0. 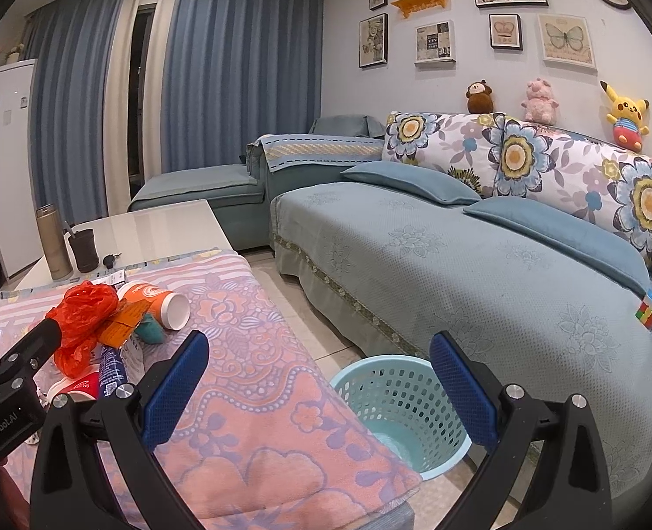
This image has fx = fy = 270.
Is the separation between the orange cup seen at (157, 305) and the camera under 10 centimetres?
Nope.
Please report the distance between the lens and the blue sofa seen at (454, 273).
49 centimetres.
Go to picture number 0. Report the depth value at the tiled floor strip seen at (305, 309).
107 centimetres.
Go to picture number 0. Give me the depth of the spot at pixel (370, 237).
68 centimetres.
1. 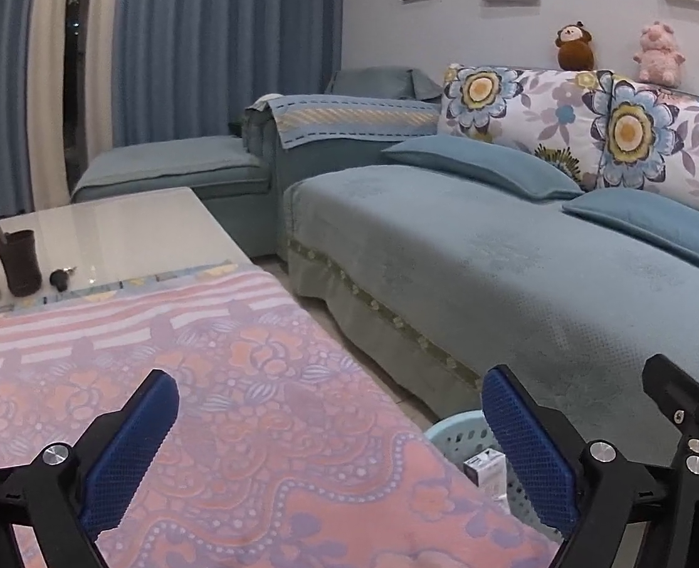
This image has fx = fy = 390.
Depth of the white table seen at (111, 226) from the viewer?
76 centimetres.
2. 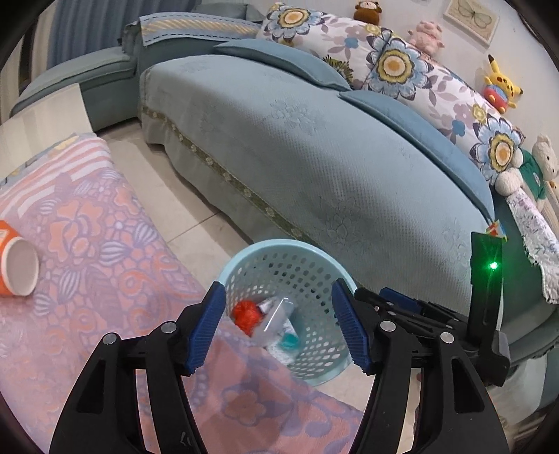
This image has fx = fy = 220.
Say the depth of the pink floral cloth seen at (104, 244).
15 centimetres.
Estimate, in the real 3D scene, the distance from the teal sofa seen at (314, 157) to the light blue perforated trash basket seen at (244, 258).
23 centimetres.
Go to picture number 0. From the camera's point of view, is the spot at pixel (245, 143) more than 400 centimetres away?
Nope.
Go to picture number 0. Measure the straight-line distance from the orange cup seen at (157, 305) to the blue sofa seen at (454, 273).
52 centimetres.
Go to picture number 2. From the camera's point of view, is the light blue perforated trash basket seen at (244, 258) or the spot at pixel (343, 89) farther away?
The spot at pixel (343, 89).
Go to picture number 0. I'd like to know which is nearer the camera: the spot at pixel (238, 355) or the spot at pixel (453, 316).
The spot at pixel (238, 355).
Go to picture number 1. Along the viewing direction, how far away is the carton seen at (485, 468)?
47 centimetres.
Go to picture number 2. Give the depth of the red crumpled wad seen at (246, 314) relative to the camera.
47 centimetres.
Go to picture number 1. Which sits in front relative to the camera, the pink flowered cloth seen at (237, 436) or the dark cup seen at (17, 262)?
The pink flowered cloth.
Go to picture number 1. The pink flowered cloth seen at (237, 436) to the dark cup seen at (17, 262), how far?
48 centimetres.
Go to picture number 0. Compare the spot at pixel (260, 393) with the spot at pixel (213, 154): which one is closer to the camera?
The spot at pixel (260, 393).
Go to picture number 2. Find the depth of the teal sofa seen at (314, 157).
38 centimetres.
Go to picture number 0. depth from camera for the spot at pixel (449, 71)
113 centimetres.
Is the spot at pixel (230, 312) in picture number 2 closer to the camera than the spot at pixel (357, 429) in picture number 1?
Nope.
